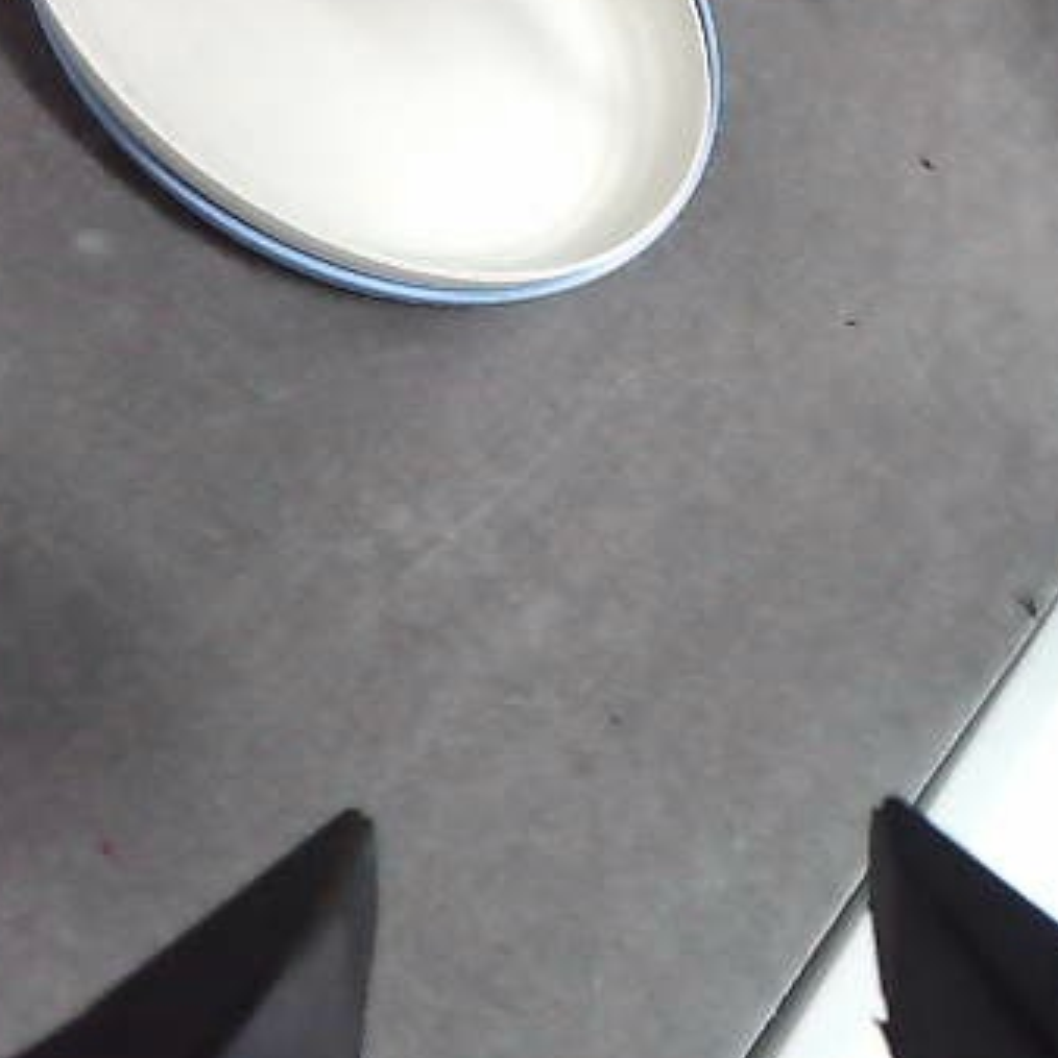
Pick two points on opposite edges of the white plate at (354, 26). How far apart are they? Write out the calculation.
Physical span: about 19.2 cm
Edges: (48, 26), (708, 26)
Apparent span = 708 - 48 = 660 px
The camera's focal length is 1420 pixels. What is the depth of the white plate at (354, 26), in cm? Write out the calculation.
Distance = focal length * physical span / apparent span = 1420 * 19.2 / 660 = 41.3 cm
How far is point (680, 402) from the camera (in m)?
0.420
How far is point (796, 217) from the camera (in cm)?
46.7
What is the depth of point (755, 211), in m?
0.461
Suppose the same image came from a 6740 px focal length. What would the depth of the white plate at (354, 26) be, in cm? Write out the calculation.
Distance = focal length * physical span / apparent span = 6740 * 19.2 / 660 = 196.1 cm
